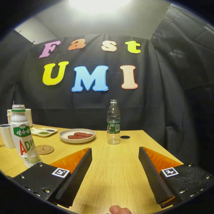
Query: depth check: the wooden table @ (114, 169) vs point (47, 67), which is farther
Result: Point (47, 67)
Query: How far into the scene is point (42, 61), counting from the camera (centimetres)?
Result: Roughly 88.8 centimetres
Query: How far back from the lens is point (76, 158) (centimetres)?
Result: Roughly 10.3 centimetres
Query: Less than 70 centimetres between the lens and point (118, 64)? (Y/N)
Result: N
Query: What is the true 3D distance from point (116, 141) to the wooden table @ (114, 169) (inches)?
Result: Roughly 7.8 inches
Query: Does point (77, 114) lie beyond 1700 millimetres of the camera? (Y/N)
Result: N
